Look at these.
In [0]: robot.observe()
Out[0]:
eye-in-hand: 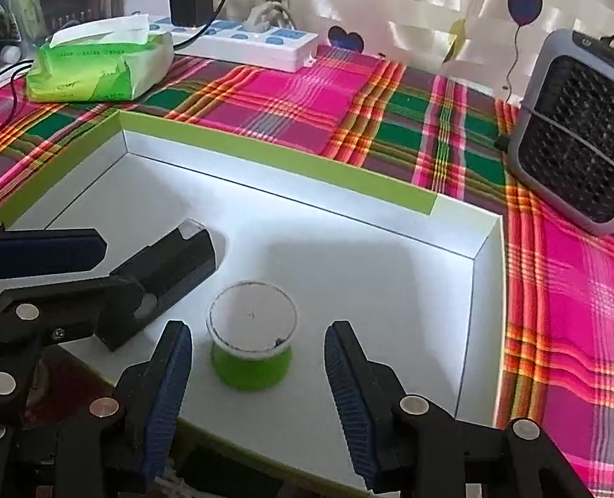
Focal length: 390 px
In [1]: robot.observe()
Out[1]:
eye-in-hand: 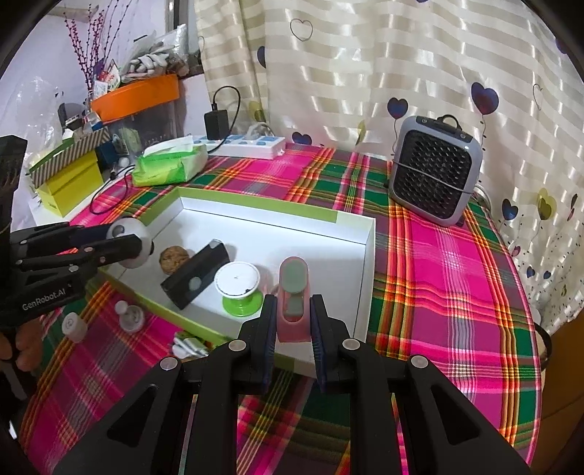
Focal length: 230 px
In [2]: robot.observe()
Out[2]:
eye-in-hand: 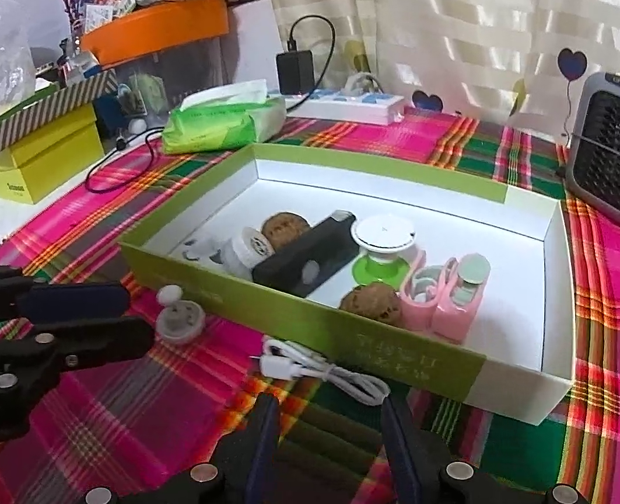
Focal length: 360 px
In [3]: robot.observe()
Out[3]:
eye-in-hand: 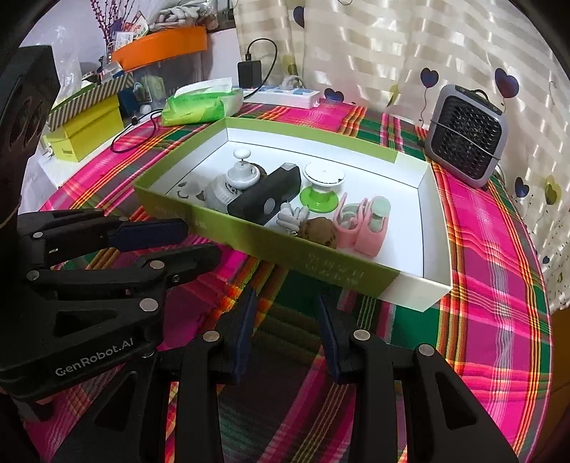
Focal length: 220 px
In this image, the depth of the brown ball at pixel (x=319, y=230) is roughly 5.2 inches.
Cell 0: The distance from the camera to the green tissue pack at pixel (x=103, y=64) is 11.2 inches.
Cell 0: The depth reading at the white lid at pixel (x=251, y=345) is 5.1 inches.
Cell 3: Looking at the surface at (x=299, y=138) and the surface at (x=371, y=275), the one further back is the surface at (x=299, y=138).
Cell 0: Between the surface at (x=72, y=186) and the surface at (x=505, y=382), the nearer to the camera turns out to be the surface at (x=505, y=382).
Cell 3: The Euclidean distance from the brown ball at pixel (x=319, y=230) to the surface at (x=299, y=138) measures 5.4 inches.
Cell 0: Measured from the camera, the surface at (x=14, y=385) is 2.6 inches away.
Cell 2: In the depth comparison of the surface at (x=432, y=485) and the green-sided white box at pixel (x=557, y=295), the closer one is the surface at (x=432, y=485).
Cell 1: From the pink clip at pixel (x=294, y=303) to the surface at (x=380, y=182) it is 12.1 inches.
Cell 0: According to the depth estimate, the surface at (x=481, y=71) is 15.2 inches from the camera.
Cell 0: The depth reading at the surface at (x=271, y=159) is 8.3 inches.
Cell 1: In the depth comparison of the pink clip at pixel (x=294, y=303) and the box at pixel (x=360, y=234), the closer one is the pink clip.
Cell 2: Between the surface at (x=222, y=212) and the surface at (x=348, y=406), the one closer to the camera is the surface at (x=348, y=406).
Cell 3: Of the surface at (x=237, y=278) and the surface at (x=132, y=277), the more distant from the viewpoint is the surface at (x=237, y=278).
